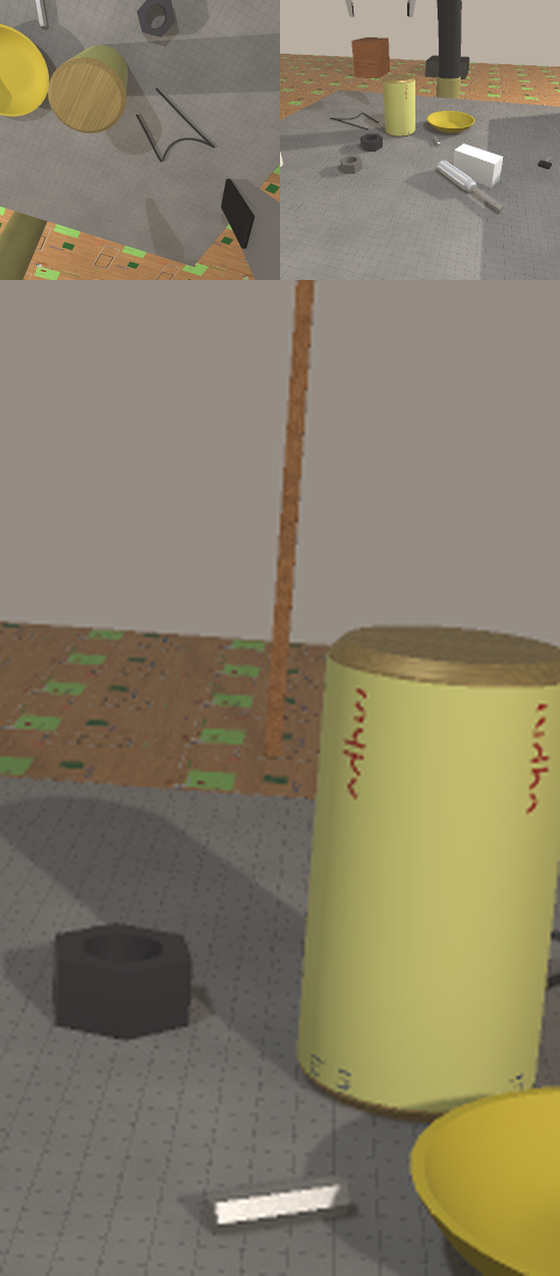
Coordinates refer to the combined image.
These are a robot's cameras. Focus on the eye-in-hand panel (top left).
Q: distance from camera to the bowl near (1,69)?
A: Roughly 30.4 cm.
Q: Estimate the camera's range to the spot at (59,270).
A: Roughly 140.8 cm.
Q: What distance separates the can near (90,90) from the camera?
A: Roughly 20.0 cm.
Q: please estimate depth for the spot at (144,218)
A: Roughly 42.5 cm.
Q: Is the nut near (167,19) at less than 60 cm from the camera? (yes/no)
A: Yes.
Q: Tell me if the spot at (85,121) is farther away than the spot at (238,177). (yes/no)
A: No.
